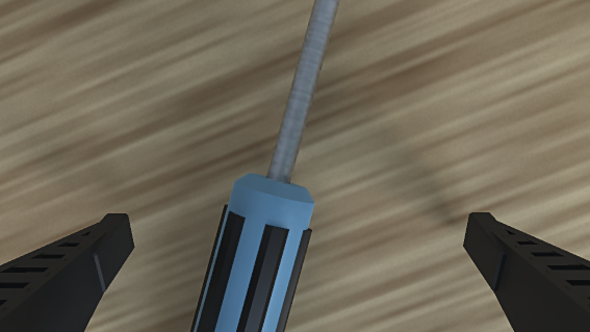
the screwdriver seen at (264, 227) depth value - 9.3 centimetres
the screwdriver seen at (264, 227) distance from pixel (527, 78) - 8.4 centimetres
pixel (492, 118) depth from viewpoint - 11.1 centimetres
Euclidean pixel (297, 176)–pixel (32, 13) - 9.5 centimetres
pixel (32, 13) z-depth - 12.3 centimetres
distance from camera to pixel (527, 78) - 11.0 centimetres
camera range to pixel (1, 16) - 12.4 centimetres
